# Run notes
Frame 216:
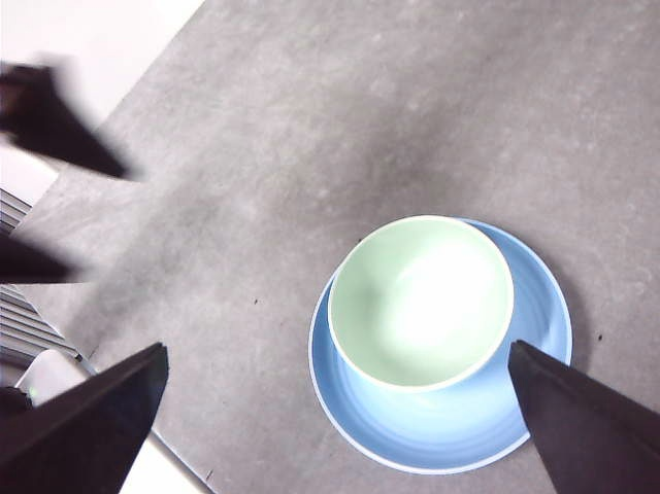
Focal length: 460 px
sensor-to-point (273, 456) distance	384 mm
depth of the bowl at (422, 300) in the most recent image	393 mm
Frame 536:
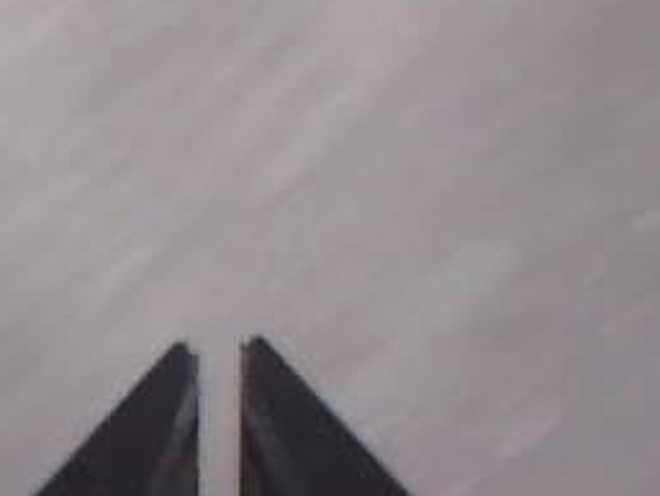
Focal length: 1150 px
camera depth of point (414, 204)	496 mm
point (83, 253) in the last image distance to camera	467 mm
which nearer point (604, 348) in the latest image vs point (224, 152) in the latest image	Point (604, 348) in the latest image
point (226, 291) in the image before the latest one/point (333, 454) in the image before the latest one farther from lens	Point (226, 291) in the image before the latest one
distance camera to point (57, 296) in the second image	447 mm
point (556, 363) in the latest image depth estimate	430 mm
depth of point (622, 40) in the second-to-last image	439 mm
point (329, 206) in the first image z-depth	488 mm
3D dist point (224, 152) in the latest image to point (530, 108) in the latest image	146 mm
